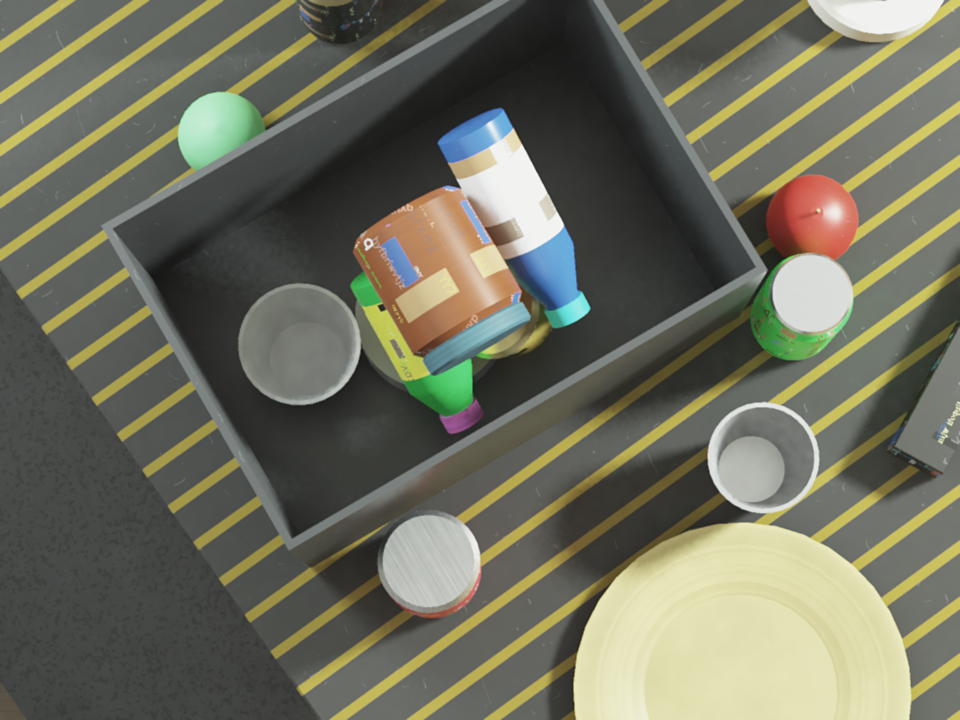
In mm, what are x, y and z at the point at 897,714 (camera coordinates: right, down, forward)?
(312, 265, 2012)

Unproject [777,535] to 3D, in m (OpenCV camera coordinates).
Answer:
(0.225, 0.132, 2.029)

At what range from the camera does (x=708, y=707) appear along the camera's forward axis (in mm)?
2024

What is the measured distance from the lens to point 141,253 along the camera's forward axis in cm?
197.2

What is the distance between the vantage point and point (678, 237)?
81.60 inches

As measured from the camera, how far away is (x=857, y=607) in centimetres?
202.4

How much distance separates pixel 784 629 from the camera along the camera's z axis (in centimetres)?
203.2

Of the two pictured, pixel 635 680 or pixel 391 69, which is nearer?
pixel 391 69

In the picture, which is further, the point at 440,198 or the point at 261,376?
the point at 261,376

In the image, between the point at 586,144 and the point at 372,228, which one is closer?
the point at 372,228

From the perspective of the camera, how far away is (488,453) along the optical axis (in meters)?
1.973

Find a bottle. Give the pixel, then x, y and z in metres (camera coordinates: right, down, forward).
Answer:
(516, 212), at (0.026, -0.103, 1.881)

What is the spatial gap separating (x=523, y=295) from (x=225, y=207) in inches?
9.18

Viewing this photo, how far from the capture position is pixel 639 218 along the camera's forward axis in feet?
6.807

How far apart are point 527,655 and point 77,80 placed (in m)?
0.566

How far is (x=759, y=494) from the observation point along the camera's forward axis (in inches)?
80.52

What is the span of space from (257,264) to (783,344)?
0.409m

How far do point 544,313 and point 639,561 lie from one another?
8.49 inches

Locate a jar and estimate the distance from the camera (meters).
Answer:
[441,279], 1.836 meters
